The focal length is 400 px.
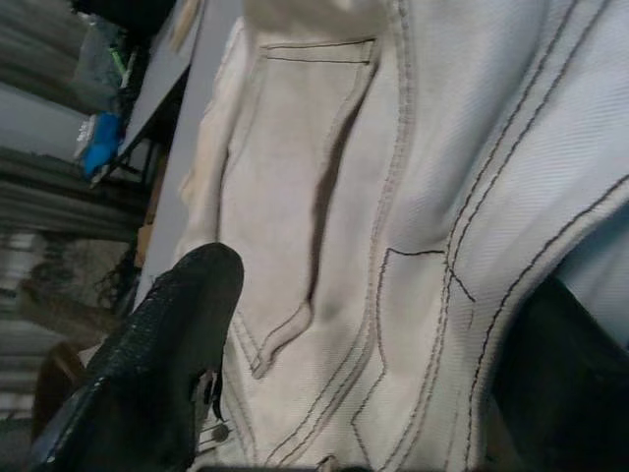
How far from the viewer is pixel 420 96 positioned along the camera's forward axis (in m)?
0.100

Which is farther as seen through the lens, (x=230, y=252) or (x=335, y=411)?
(x=335, y=411)

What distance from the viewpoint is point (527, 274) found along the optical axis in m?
0.069

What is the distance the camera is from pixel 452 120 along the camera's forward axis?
0.086 metres

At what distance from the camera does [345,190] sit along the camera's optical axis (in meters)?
0.141

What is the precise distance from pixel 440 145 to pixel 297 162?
0.323 feet

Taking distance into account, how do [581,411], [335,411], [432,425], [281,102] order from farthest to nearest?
[281,102], [335,411], [432,425], [581,411]

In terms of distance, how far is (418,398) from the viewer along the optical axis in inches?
3.79

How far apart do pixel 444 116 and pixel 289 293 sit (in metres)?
0.104

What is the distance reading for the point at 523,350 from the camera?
0.069m

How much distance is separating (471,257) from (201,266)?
2.12 inches

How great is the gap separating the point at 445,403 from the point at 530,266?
1.44 inches

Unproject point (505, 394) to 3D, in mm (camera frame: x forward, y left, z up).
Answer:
(75, -36, -29)

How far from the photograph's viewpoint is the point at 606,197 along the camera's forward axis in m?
0.064

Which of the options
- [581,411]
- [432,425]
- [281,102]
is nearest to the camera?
[581,411]

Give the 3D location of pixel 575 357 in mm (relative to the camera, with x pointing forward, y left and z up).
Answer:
(62, -41, -18)

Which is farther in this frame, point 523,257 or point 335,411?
point 335,411

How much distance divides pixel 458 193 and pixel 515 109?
0.020m

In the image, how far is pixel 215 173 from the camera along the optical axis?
0.914 feet

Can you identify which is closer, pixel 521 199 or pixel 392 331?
pixel 521 199

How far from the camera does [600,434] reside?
0.061 meters

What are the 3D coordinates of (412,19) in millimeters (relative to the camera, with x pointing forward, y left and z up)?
(96, -23, 54)

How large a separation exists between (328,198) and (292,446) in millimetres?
95
